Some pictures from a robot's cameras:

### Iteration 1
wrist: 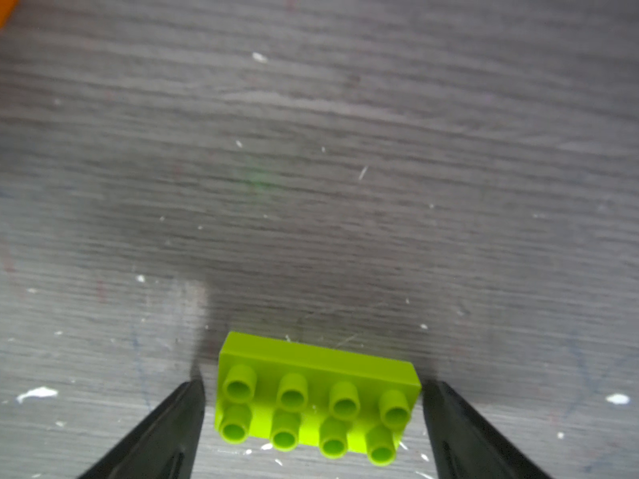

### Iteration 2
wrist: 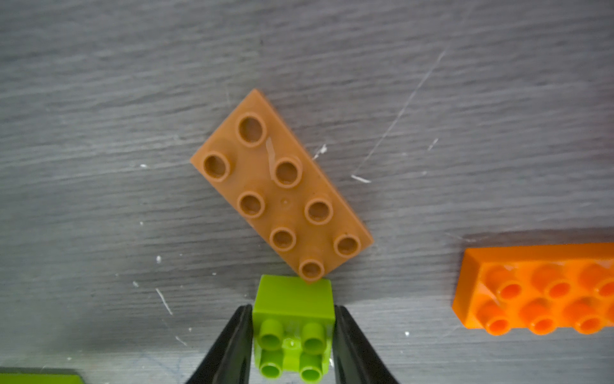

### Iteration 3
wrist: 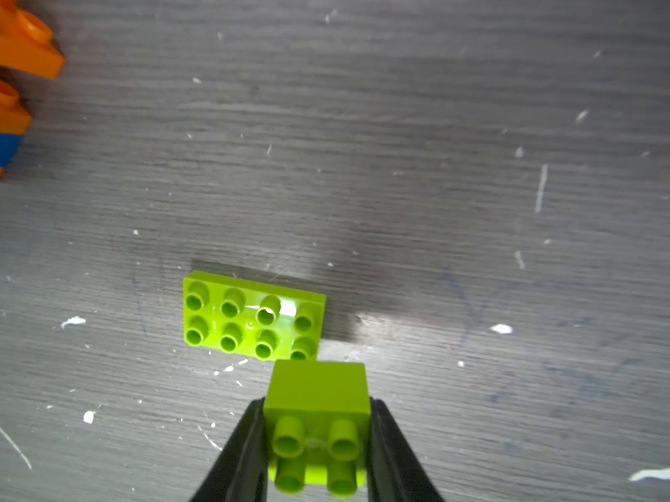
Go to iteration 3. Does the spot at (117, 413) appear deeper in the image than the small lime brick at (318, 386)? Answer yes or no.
yes
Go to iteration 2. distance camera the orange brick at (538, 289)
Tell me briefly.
Estimated at 79mm.
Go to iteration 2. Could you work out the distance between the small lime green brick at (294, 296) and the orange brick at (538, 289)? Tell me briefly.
Close to 90mm.
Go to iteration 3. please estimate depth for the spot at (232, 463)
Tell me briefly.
Its depth is about 66mm.
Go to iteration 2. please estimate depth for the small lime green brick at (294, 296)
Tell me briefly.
It's about 85mm away.
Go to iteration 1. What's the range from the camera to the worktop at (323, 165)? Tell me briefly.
Looks like 70mm.
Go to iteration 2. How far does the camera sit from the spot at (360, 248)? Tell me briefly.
Approximately 77mm.
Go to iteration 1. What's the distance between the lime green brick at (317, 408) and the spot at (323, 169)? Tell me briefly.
Around 68mm.
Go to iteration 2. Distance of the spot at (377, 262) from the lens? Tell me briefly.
89mm from the camera.
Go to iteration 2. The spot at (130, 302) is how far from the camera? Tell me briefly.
The camera is 109mm from the spot at (130, 302).
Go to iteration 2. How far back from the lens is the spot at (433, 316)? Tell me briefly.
Around 97mm.
